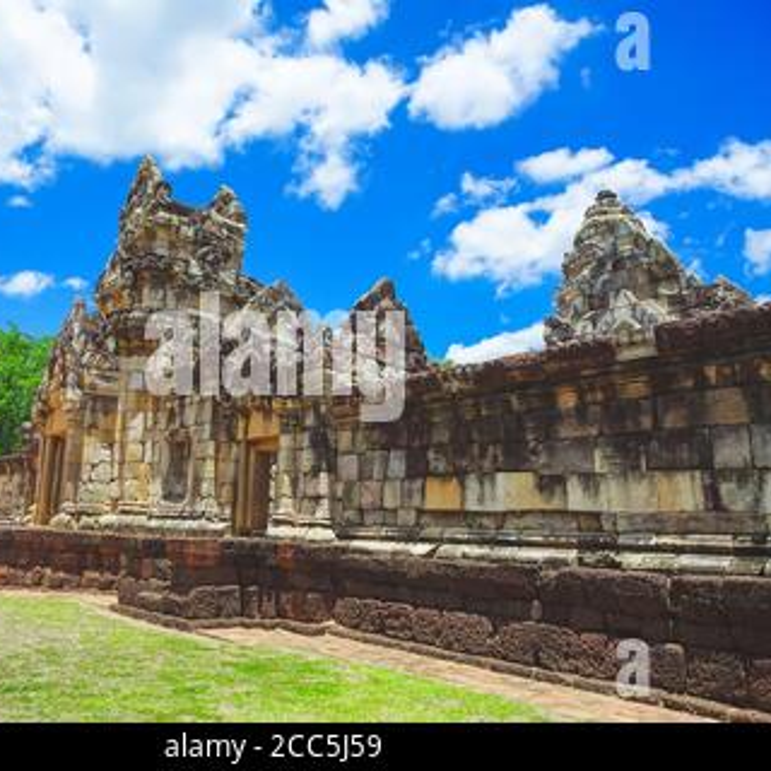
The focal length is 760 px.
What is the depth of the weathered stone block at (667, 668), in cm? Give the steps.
Opposite edges: (669, 642), (669, 691)
Actual size ~ 35.1 cm
Apparent size = 691 - 642 = 49 px
Depth = focal length * actual size / apparent size = 760 * 35.1 / 49 = 544.4 cm
